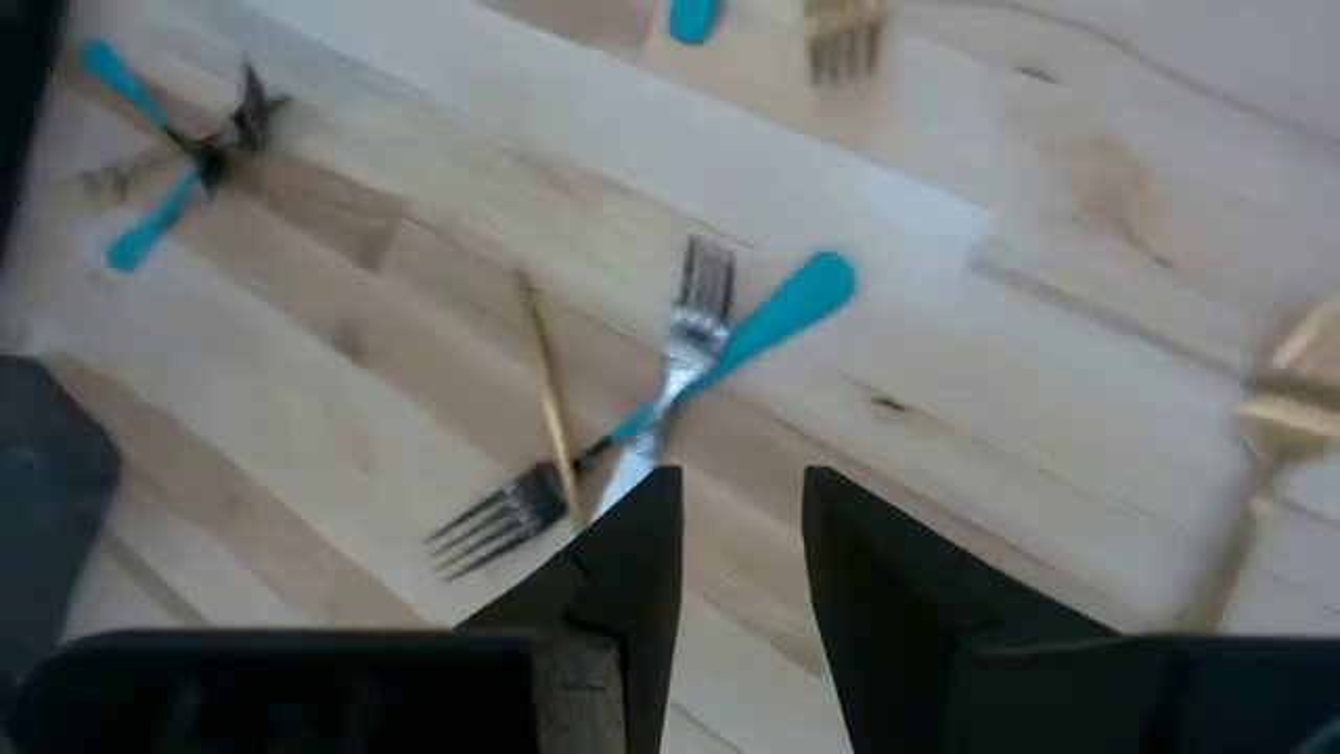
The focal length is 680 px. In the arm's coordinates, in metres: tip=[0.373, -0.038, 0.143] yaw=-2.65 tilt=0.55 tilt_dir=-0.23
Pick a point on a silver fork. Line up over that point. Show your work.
Silver fork: pixel (681, 344)
Spot straight below the gripper: (882, 431)
Offset right in the picture ≈ -0.076 m
Offset up in the picture ≈ 0.032 m
Picture right, in the arm's axes = (cos(yaw), sin(yaw)) = (cos(-2.65), sin(-2.65)) = (-0.882, -0.472)
Picture up, in the arm's axes = (-sin(yaw), cos(yaw)) = (0.472, -0.882)
Move = offset right × picture right + offset up × picture up = -0.076 × (-0.882, -0.472) + 0.032 × (0.472, -0.882) = (0.082, 0.008) m
Goal = tip + move = (0.373, -0.038) + (0.082, 0.008) = (0.455, -0.030) m
Length of the move = √(0.082² + 0.008²) = 0.082 m
Lined up already (within 0.02 m)? 0.082 ≥ 0.02, so no
